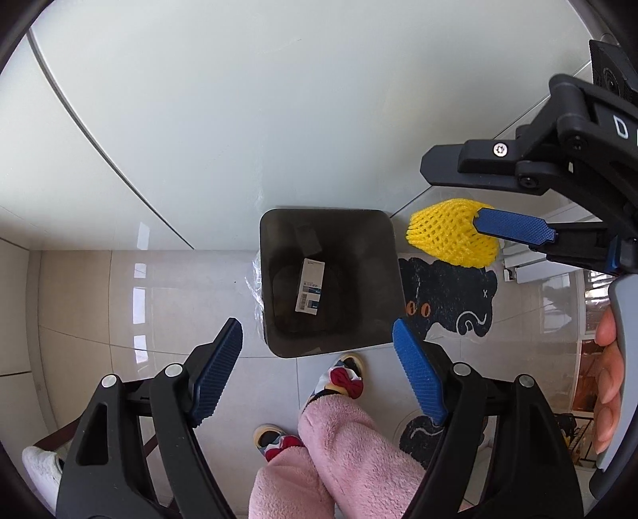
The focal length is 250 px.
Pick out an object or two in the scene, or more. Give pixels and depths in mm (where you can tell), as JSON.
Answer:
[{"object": "net", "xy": [451, 234]}, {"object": "dark square trash bin", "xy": [331, 280], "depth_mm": 541}, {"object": "white barcoded box", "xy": [310, 290], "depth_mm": 496}]

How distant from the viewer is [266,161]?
0.23 m

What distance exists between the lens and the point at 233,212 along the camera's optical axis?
0.35 m

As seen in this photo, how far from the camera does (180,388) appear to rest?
6.2 centimetres

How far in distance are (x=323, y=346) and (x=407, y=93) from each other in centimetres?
31.2

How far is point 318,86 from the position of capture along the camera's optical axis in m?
0.14

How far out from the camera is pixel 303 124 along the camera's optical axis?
0.18m

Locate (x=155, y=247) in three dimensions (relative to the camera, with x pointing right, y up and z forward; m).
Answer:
(-0.416, 0.024, 0.523)

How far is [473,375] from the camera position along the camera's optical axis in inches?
2.51

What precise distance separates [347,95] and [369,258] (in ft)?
0.99

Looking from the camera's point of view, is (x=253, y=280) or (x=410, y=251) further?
(x=410, y=251)

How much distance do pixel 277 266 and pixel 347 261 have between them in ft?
0.48

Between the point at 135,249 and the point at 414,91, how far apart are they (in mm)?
705

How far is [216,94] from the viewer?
133 mm

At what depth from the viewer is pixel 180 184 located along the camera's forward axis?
251mm

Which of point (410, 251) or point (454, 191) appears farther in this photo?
point (410, 251)

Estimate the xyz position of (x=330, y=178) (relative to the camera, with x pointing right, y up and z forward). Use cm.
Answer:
(1.3, 8.9, 26.9)

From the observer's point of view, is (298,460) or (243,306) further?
(243,306)
